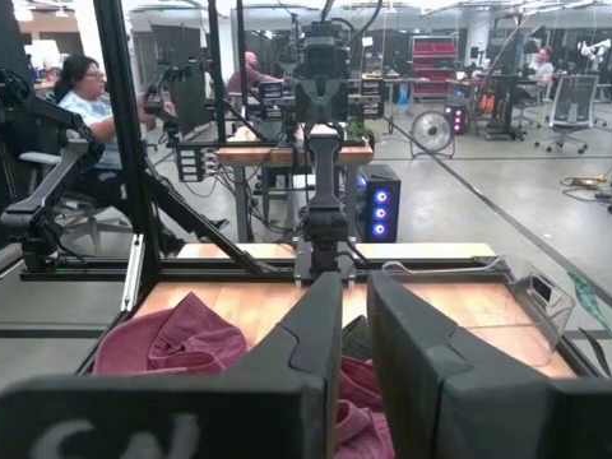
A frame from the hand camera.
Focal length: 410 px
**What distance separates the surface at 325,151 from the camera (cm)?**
It's roughly 81.4 centimetres from the lens.

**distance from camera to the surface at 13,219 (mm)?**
It's roughly 763 millimetres from the lens.

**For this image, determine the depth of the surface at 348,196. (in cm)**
I'd say 209.7 centimetres.

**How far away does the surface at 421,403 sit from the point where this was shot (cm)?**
Roughly 6.6 centimetres.

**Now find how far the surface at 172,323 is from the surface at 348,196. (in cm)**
approx 153.9 centimetres

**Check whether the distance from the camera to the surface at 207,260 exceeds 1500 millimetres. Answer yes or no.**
no

